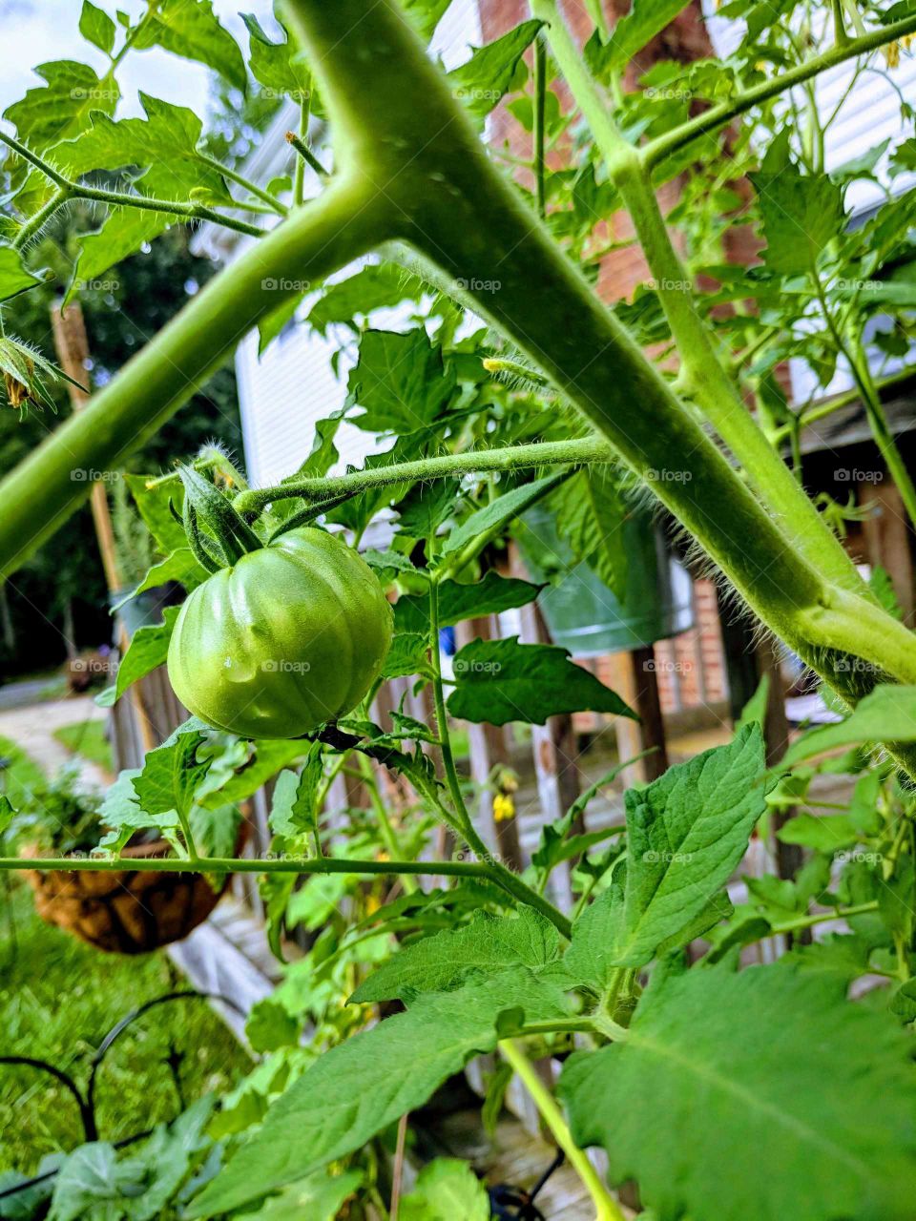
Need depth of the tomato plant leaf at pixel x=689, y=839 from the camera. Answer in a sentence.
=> The distance between the lens and the tomato plant leaf at pixel x=689, y=839 is 26.0 centimeters.
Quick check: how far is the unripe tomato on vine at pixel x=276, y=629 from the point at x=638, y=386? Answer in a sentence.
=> Measured point to point, the unripe tomato on vine at pixel x=276, y=629 and the point at x=638, y=386 are 10.7 centimeters apart.
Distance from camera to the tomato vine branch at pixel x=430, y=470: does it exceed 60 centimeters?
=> No.
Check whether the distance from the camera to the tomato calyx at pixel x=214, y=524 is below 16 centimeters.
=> No.
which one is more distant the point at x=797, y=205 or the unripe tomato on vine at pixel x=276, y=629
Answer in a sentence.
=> Between the point at x=797, y=205 and the unripe tomato on vine at pixel x=276, y=629, the object deeper in the scene is the point at x=797, y=205.
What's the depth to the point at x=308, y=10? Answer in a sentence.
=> The distance between the lens and the point at x=308, y=10 is 17.1 centimeters.
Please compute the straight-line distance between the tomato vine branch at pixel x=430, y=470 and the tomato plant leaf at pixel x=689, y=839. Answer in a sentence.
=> The 3D distance between the tomato vine branch at pixel x=430, y=470 and the tomato plant leaf at pixel x=689, y=839 comes to 11.4 centimeters.
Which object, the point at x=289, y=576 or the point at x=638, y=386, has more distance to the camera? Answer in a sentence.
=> Of the point at x=289, y=576 and the point at x=638, y=386, the one farther from the camera is the point at x=289, y=576.
